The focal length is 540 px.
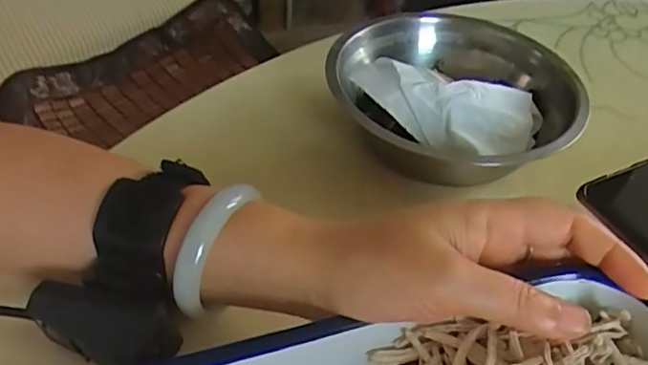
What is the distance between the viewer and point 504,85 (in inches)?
14.98

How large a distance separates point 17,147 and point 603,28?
540mm

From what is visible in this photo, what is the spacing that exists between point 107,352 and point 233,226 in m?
0.085

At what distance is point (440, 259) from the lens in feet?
0.686

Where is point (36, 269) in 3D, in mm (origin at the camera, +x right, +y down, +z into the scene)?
(-148, 45, 281)

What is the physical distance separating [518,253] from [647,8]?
19.31 inches

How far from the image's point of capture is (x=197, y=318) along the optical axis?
26.5 cm

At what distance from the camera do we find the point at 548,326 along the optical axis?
0.694ft

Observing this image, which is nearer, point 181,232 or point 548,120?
point 181,232

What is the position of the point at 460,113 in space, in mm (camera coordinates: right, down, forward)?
(91, -46, 364)

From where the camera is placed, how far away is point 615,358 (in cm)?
22.1

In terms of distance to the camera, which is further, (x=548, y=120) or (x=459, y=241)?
(x=548, y=120)

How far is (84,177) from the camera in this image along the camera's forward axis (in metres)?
0.277

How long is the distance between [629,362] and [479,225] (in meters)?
0.082

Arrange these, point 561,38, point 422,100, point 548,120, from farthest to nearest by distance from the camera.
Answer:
1. point 561,38
2. point 548,120
3. point 422,100

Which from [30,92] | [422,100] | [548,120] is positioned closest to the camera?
[422,100]

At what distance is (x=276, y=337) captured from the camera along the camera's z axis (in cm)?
22.6

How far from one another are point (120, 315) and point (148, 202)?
55 millimetres

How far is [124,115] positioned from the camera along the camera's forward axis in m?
0.835

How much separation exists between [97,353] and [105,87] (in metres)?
0.680

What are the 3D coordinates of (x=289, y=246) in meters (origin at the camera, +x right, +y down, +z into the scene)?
(-0.016, 0.029, 0.243)

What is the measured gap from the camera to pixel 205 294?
0.259 m

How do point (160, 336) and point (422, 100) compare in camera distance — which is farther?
point (422, 100)
